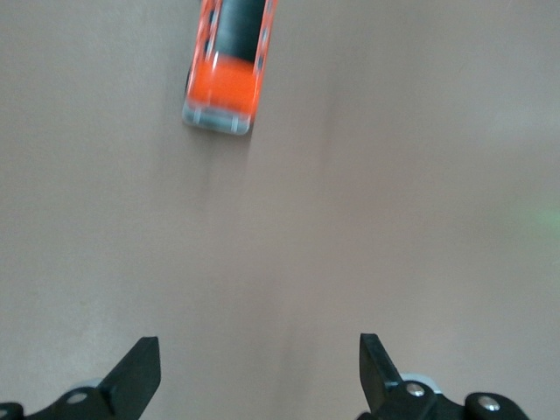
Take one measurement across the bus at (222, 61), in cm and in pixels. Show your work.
True span ≈ 5.0 cm
Edge pixels: (192, 56), (265, 69)
Apparent span = √((265 − 192)² + (69 − 56)²) = 74 px
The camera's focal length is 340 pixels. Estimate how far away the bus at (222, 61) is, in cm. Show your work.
Distance from the camera = focal length × true span / apparent span = 340 × 5.0 / 74 = 23.0 cm
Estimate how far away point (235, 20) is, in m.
0.22
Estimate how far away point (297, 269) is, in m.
0.30
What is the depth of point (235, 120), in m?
0.24
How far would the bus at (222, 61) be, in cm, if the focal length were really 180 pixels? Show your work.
Distance from the camera = focal length × true span / apparent span = 180 × 5.0 / 74 = 12.2 cm
